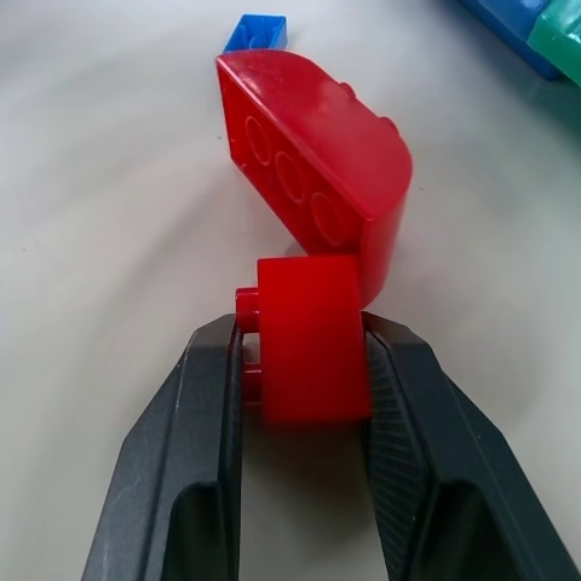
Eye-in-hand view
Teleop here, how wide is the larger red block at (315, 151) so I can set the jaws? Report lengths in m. around 0.035 m
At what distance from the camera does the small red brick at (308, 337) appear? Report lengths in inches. around 3.3 in
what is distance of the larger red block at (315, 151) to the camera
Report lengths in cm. around 9.6 cm
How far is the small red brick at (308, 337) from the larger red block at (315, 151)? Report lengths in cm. around 3.8 cm
